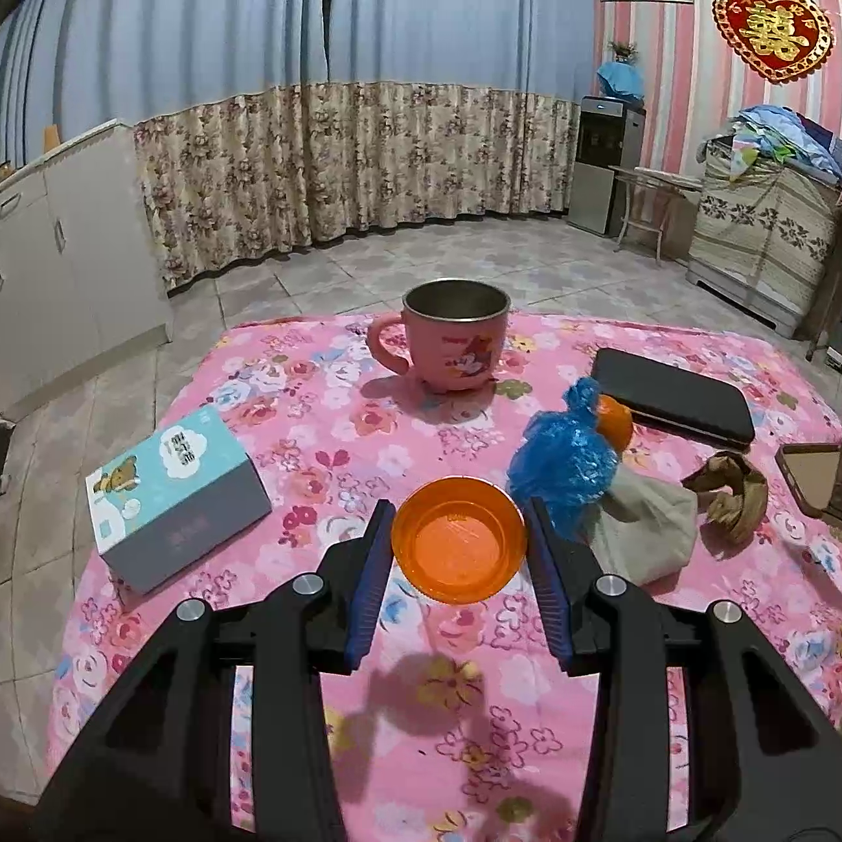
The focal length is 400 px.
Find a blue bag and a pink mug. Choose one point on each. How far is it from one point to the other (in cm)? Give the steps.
Blue bag: pixel (562, 464), depth ≈ 19.1 cm
Pink mug: pixel (452, 337), depth ≈ 26.8 cm
Offset in the image plane ≈ 9.3 cm
Depth offset = 26.8 - 19.1 = 7.7 cm
Total distance = √(offset in the image plane² + depth offset²) = √(9.3² + 7.7²) = 12.1 cm
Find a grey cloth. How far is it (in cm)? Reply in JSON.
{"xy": [643, 528], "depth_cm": 19.7}
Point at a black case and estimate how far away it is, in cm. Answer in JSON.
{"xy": [672, 396], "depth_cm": 29.8}
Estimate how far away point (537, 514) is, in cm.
10.5
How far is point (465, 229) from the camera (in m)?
2.33
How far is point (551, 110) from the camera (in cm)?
215.2
